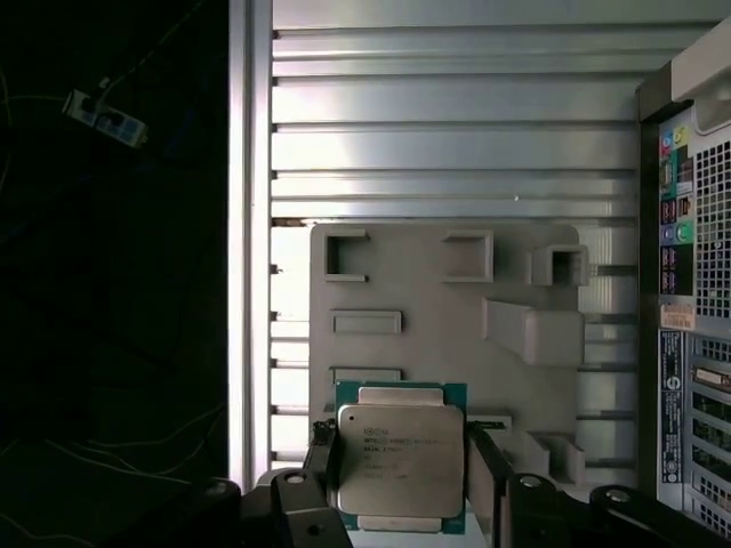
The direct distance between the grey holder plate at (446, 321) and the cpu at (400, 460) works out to 226 mm.
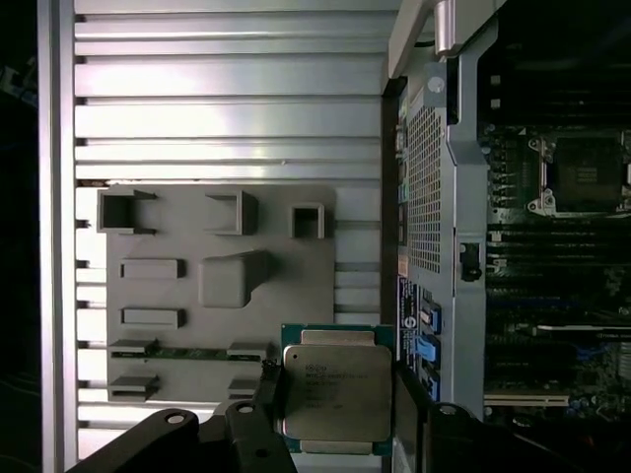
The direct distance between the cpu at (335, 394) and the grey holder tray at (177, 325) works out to 251 mm.
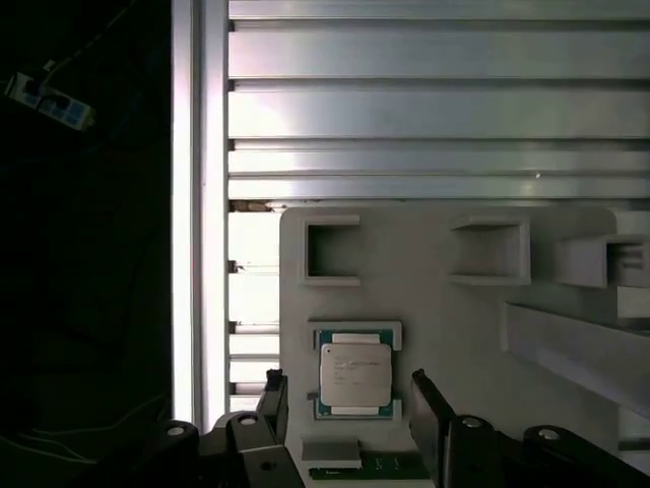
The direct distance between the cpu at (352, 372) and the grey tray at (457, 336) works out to 72 mm.
